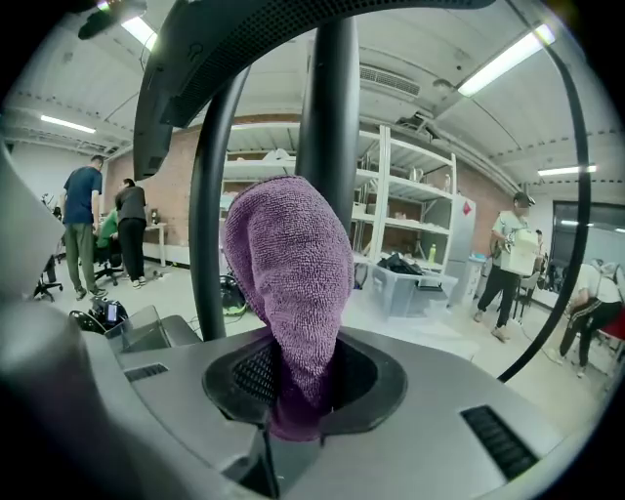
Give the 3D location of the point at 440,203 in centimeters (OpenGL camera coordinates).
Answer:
(175.7, 64.0, -155.8)

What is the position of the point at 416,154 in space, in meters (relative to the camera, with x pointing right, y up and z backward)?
(1.255, 1.141, -1.343)

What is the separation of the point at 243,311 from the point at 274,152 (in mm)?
1578

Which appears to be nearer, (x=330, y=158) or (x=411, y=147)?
(x=330, y=158)

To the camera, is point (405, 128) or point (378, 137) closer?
point (378, 137)

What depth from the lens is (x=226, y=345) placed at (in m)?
0.066

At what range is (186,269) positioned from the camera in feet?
6.946

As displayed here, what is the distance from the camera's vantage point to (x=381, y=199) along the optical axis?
1.322m

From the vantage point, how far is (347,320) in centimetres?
118.1

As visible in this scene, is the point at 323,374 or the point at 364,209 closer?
the point at 323,374

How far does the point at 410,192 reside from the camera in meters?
1.650

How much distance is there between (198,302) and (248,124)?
5.806 ft

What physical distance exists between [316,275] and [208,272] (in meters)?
0.221

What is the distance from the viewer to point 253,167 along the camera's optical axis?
4.480ft

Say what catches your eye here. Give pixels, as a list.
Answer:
- purple cloth (287,264)

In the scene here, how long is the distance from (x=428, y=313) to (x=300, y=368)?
971mm

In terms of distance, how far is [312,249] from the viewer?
75 mm

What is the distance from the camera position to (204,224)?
20.1 cm
